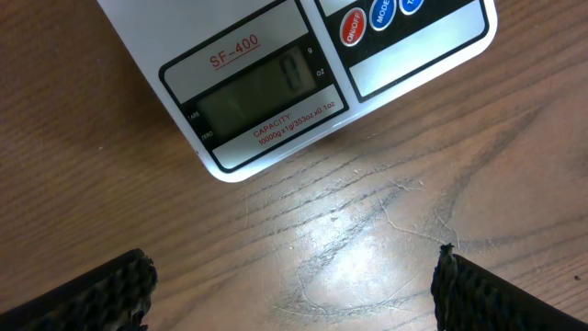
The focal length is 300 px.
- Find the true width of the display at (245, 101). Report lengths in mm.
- approx. 21mm
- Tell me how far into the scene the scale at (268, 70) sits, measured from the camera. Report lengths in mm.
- approx. 132mm
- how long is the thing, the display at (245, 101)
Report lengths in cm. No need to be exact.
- approx. 5cm
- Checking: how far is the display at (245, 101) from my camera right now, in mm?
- approx. 135mm
